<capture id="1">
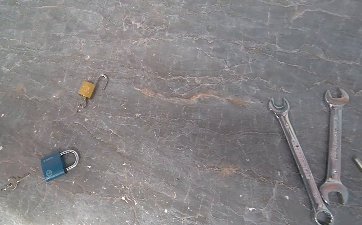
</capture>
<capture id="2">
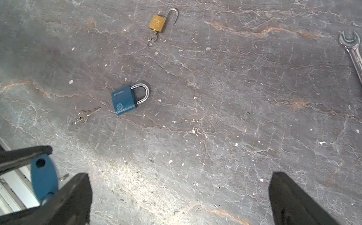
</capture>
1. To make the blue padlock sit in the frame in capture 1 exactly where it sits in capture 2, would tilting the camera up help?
no
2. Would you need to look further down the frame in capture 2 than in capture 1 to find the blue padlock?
no
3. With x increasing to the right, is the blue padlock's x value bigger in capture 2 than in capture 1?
yes
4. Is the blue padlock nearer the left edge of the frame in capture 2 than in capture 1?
no
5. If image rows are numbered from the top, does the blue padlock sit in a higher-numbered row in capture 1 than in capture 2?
yes
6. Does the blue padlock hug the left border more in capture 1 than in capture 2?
yes
